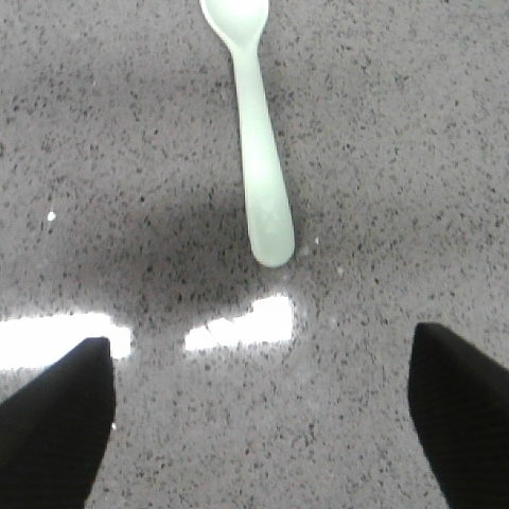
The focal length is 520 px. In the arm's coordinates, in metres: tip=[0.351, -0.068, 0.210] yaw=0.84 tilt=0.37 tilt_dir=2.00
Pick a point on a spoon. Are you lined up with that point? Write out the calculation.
Spoon: pixel (237, 20)
Going straight down, the gripper lands at: (212, 283)
Offset right in the picture ≈ 0.010 m
Offset up in the picture ≈ 0.123 m
Picture right, in the arm's axes = (cos(yaw), sin(yaw)) = (cos(0.84), sin(0.84)) = (0.667, 0.745)
Picture up, in the arm's axes = (-sin(yaw), cos(yaw)) = (-0.745, 0.667)
Move = offset right × picture right + offset up × picture up = 0.010 × (0.667, 0.745) + 0.123 × (-0.745, 0.667) = (-0.085, 0.089) m
Goal = tip + move = (0.351, -0.068) + (-0.085, 0.089) = (0.266, 0.021) m
Length of the move = √((-0.085)² + 0.089²) = 0.123 m
Lined up (within 0.02 m)? 0.123 ≥ 0.02, so no
